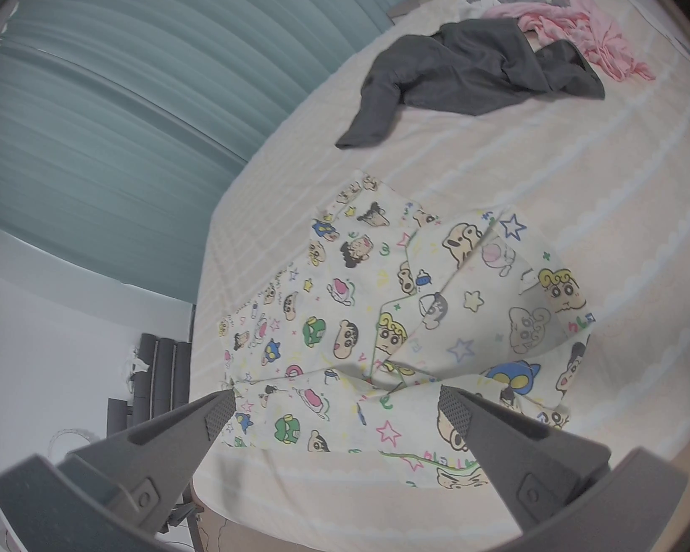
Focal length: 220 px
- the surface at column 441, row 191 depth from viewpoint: 27.1 cm.
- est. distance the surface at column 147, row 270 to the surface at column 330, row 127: 210.2 cm.
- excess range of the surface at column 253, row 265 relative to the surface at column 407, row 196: 23.9 cm.
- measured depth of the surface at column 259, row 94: 97.6 cm.
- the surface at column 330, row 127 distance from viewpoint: 56.1 cm.
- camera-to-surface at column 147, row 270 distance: 156.5 cm.
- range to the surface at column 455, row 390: 7.8 cm.
